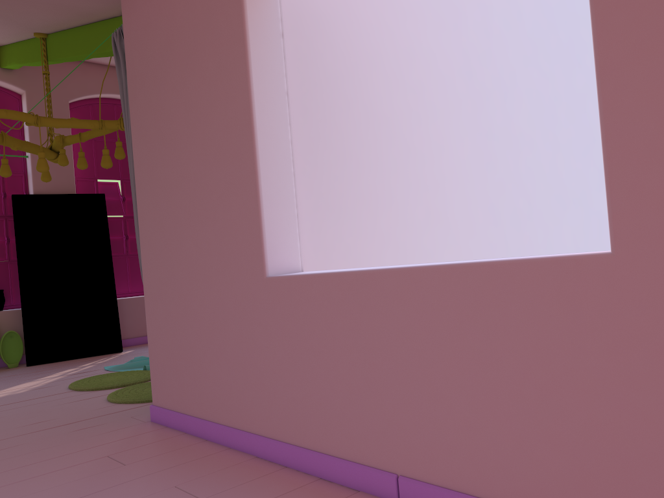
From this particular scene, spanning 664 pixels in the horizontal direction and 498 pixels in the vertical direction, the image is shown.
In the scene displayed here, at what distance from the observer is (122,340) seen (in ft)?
27.2

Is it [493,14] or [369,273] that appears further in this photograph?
[493,14]

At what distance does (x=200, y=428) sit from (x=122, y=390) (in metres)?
1.81

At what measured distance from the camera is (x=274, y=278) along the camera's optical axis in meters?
2.81

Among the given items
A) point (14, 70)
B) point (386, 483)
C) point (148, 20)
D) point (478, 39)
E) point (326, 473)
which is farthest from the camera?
point (14, 70)

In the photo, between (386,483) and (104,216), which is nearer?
(386,483)

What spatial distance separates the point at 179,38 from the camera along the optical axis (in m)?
3.36

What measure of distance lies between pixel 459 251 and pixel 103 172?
627 cm

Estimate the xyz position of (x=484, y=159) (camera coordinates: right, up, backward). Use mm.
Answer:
(1171, 739, -4409)

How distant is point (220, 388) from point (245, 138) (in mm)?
1389

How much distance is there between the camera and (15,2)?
15.1 ft

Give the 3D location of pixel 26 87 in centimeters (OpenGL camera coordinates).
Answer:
(-407, 224, -767)

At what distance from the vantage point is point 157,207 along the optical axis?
3684 millimetres

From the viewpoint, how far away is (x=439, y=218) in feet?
13.1

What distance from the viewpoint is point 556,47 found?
5.35 meters

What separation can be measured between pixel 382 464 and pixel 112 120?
4.25 meters

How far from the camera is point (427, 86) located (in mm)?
3982

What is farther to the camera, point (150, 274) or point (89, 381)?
point (89, 381)

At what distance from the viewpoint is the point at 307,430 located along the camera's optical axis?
2680mm

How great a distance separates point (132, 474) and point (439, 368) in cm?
171

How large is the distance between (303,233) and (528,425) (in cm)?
165

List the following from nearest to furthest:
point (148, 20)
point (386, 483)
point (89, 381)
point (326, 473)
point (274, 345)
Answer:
point (386, 483) < point (326, 473) < point (274, 345) < point (148, 20) < point (89, 381)

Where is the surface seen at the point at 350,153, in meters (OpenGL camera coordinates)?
(0.11, 0.61, -3.43)
